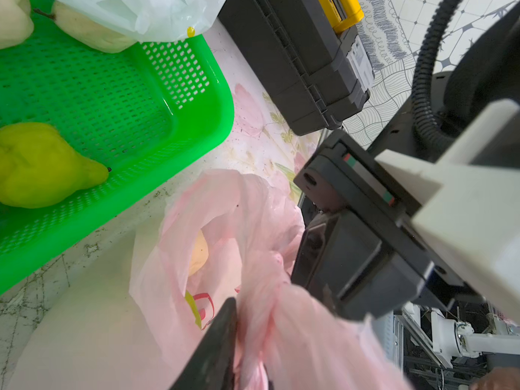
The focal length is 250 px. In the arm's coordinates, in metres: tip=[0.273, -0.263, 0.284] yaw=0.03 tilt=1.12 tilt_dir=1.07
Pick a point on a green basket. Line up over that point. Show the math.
Green basket: at (209, 121)
Where the gripper would land: (282, 310)
Gap right in the image ≈ 0.061 m (measured in the arm's xy plane; from this camera angle, the point appears left of the landing spot)
Gap up in the image ≈ 0.203 m
Image right, in the arm's axes = (cos(yaw), sin(yaw)) = (cos(0.03), sin(0.03)) = (1.000, 0.030)
Image up, in the arm's axes = (-sin(yaw), cos(yaw)) = (-0.030, 1.000)
Move = gap right × image right + gap up × image up = 0.061 × (1.000, 0.030) + 0.203 × (-0.030, 1.000) = (0.055, 0.205) m
Target = tip + move = (0.273, -0.263) + (0.055, 0.205) = (0.328, -0.058) m
Distance to move = √(0.055² + 0.205²) = 0.212 m
Lined up before the move (within 0.02 m)? 0.212 ≥ 0.02, so no
